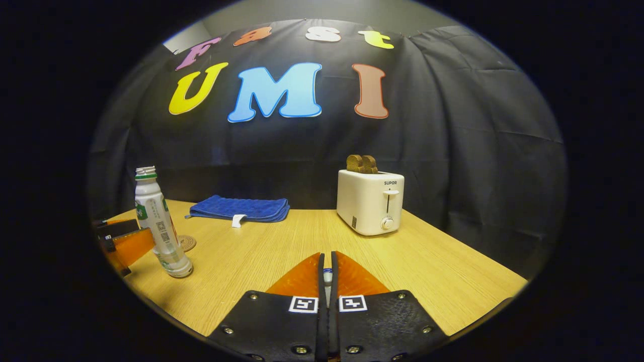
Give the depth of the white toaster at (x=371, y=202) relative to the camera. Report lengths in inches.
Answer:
~13.0 in
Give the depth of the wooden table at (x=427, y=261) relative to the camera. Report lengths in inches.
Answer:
~8.1 in
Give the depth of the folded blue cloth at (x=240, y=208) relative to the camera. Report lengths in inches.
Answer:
~18.4 in
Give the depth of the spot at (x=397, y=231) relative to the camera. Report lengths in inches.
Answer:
~14.0 in
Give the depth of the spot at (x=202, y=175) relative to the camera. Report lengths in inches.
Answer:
~20.9 in
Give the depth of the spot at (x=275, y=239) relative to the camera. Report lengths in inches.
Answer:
~12.7 in
